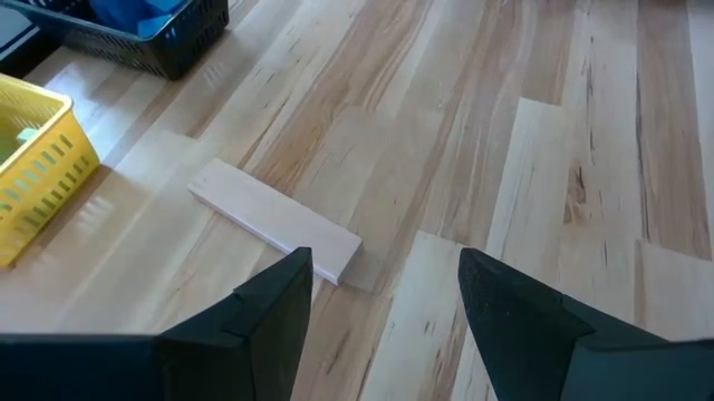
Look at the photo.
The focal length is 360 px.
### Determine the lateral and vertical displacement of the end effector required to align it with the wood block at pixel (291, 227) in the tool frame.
To center the wood block at pixel (291, 227) on the tool axis, the gripper moves 5.3 cm left and 3.5 cm down.

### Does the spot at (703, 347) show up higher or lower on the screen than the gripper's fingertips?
In the image, the spot at (703, 347) appears lower than the gripper's fingertips.

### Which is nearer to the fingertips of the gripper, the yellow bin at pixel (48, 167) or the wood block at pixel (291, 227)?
Between the wood block at pixel (291, 227) and the yellow bin at pixel (48, 167), the end-of-arm tool is nearest to the wood block.

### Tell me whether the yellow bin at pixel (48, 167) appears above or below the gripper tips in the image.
In the image, the yellow bin at pixel (48, 167) is above the gripper tips.

